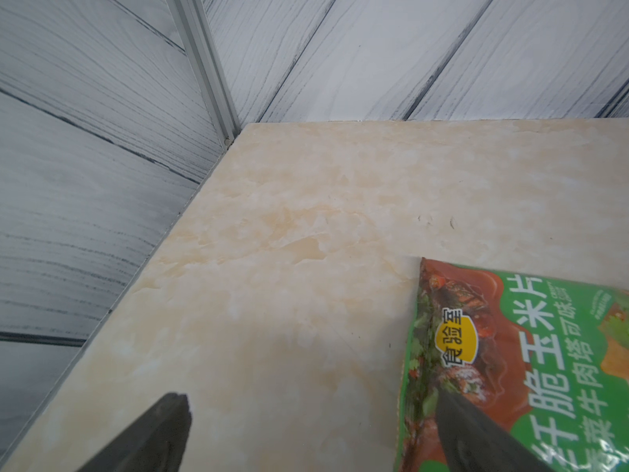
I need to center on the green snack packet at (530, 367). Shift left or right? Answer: Right.
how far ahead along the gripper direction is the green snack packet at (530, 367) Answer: Approximately 2.6 centimeters.
